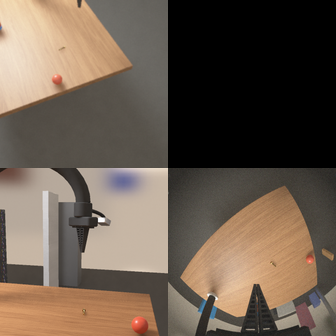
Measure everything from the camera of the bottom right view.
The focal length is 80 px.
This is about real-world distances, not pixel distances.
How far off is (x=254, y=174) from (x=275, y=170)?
1.223 feet

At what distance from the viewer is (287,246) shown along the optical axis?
315 mm

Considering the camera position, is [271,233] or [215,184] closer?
[271,233]

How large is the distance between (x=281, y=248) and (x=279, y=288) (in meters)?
0.28

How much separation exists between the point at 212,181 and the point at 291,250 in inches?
57.95

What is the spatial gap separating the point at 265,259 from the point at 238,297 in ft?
1.13

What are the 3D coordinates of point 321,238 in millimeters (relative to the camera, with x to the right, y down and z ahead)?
(1441, -279, 1106)

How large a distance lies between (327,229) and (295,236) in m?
1.68

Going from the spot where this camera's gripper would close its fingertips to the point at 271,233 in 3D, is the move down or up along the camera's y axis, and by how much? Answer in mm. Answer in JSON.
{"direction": "up", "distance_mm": 141}

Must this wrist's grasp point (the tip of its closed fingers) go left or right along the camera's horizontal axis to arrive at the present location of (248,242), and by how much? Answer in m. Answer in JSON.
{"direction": "left", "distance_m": 0.022}

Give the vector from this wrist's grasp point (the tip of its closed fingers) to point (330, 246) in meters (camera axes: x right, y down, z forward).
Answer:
(1.961, -0.205, 1.023)

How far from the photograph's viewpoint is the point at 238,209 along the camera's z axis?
3.162 feet

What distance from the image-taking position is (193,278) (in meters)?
0.41

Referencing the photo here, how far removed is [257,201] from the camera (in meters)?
0.24

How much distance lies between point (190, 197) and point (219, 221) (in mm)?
820

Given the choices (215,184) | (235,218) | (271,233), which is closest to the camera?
(235,218)

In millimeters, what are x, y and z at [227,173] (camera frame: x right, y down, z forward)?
(-388, -1219, 698)

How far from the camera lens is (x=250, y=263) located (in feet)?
1.14

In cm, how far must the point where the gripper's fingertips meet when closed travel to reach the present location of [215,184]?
141.4

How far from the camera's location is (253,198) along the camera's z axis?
90.1 centimetres

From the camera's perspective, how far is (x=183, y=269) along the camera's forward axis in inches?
56.47

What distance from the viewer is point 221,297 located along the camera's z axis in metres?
0.48

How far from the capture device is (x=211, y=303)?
0.39 m

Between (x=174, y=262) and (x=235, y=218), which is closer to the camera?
(x=235, y=218)

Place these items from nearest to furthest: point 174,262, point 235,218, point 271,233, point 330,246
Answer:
point 235,218, point 271,233, point 330,246, point 174,262

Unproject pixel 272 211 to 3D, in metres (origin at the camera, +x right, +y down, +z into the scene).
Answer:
(0.079, -0.156, 0.258)

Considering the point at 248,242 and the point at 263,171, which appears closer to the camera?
the point at 248,242
